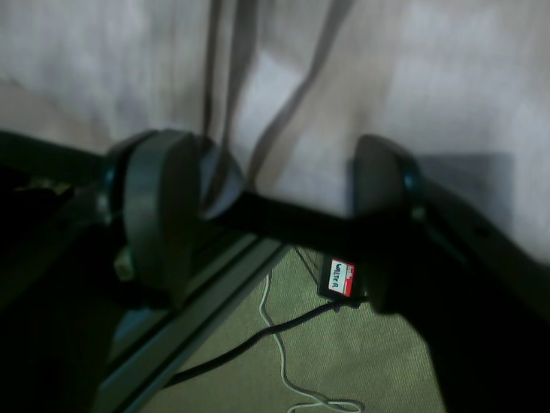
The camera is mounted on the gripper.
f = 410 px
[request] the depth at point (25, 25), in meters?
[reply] About 0.135 m.
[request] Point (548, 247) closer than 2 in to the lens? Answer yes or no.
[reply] no
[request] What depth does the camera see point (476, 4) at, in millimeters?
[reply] 92 mm, roughly.
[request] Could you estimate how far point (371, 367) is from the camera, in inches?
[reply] About 36.6 in from the camera.
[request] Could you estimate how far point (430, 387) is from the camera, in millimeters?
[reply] Somewhere near 894 mm.
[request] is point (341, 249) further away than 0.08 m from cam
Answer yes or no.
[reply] yes
